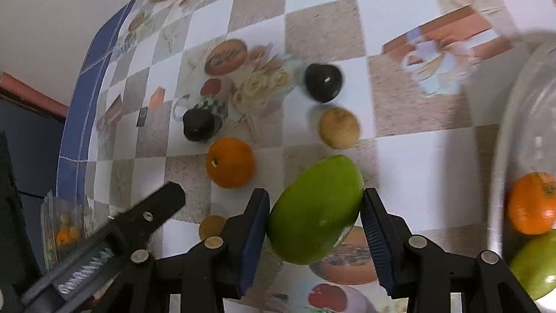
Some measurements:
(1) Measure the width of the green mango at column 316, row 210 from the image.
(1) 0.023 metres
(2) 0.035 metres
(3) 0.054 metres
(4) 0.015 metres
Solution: (2) 0.035 metres
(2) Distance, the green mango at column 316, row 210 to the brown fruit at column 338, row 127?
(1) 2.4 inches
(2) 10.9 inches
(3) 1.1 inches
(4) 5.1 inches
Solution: (1) 2.4 inches
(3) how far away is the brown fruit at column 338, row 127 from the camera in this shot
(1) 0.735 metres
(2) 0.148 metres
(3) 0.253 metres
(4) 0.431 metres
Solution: (2) 0.148 metres
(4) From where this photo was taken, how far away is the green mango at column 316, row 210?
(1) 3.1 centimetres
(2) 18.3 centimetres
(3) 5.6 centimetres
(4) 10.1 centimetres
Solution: (4) 10.1 centimetres
